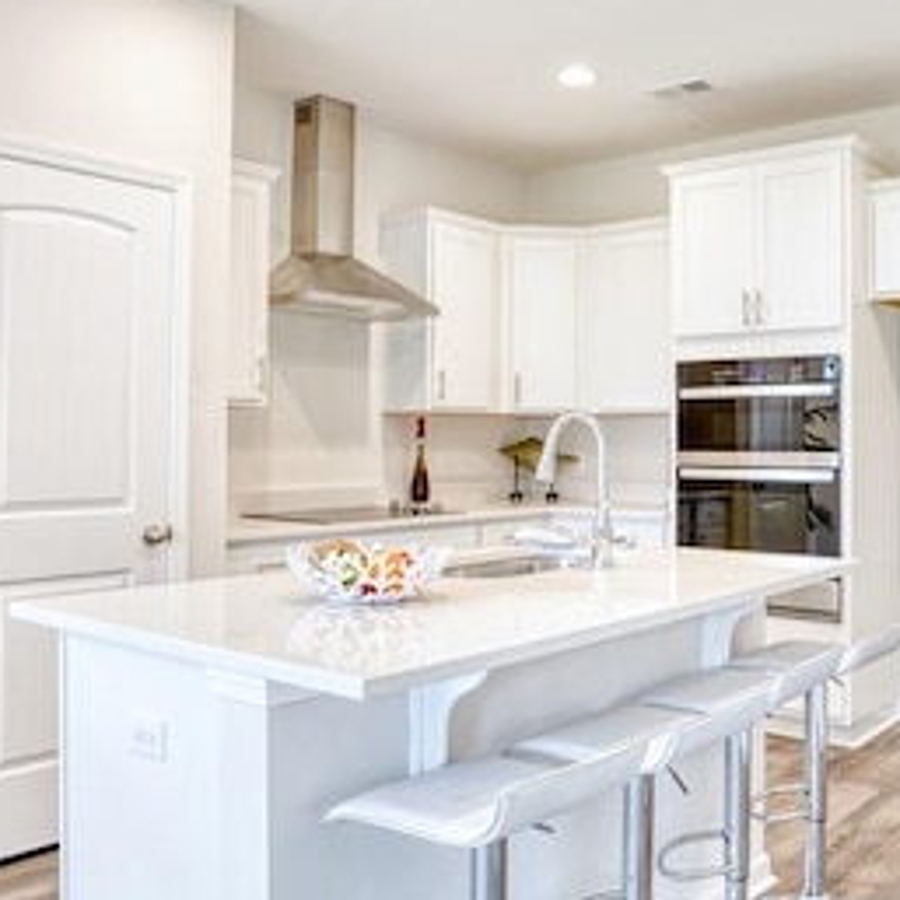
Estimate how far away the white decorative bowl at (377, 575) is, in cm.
222.1
